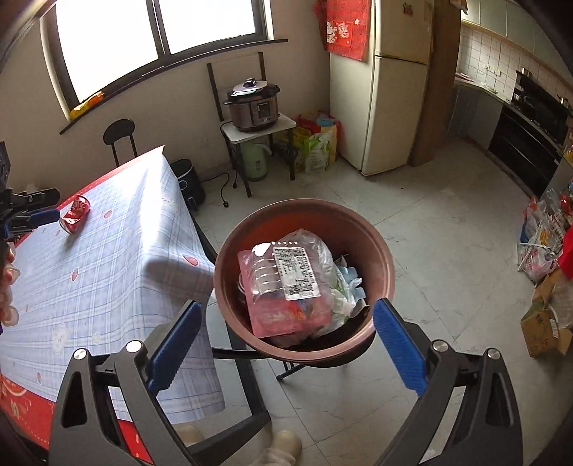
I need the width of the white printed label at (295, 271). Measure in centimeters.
4.8 centimetres
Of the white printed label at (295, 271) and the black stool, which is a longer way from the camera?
the black stool
